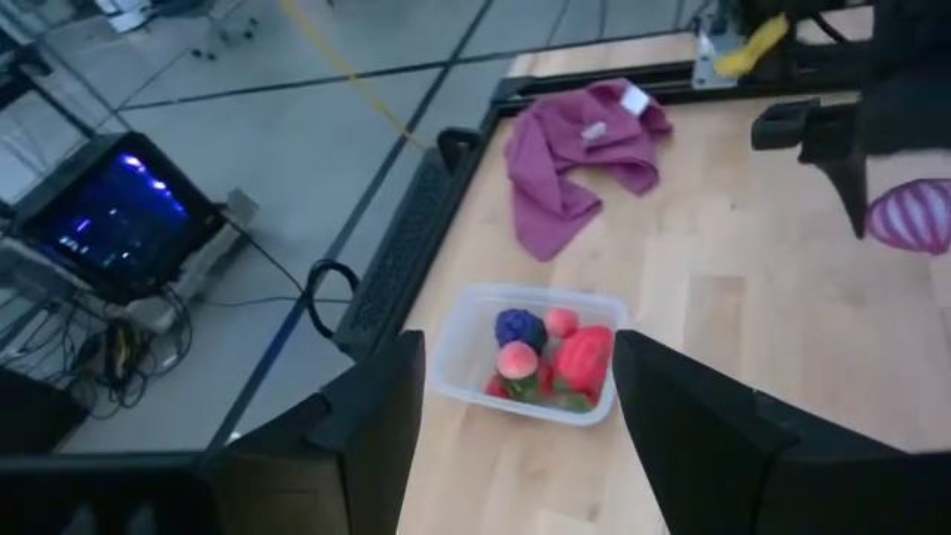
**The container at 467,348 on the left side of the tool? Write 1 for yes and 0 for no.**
1

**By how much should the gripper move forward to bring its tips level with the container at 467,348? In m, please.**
0.339 metres

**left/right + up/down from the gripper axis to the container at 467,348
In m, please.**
left 0.024 metres and down 0.185 metres

